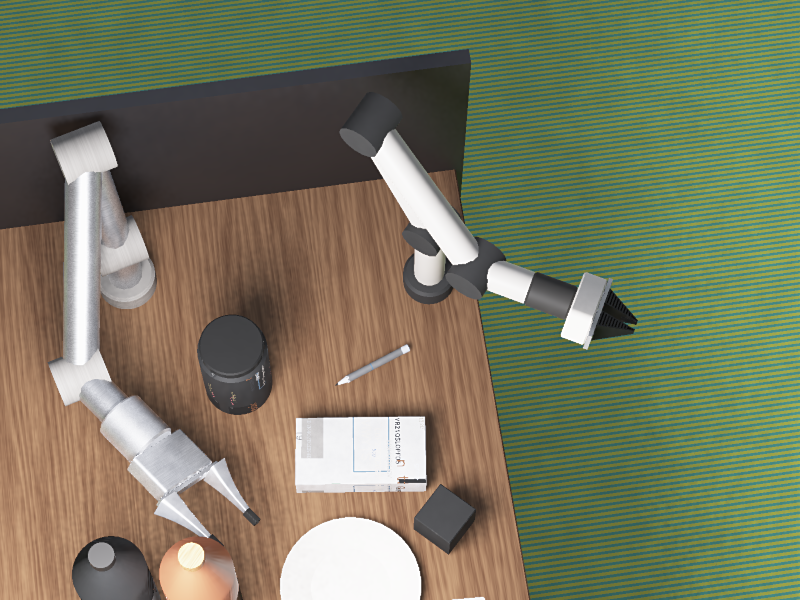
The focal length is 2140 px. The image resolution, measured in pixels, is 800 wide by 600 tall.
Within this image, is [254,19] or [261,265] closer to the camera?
[261,265]

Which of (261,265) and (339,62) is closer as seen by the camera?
(261,265)

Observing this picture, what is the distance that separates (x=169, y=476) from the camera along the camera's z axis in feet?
8.687

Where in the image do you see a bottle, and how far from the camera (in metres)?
(113, 571), 2.454 metres

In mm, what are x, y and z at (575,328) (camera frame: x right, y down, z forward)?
(212, 34, 2586)

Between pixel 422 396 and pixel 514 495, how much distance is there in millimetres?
641

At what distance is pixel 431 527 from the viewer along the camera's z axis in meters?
2.710

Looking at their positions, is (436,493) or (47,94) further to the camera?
(47,94)

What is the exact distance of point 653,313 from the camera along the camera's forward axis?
354.5cm

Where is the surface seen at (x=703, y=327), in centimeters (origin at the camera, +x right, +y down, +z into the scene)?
(50.2, 4.5, 353.6)

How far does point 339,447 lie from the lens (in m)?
2.766

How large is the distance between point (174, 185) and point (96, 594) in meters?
0.635

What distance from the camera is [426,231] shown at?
2690mm

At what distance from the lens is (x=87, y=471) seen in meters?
2.793

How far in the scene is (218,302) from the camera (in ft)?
9.453

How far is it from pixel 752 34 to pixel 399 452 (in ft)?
4.359

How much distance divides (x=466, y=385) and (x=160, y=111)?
54.9cm

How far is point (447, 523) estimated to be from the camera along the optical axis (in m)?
2.712
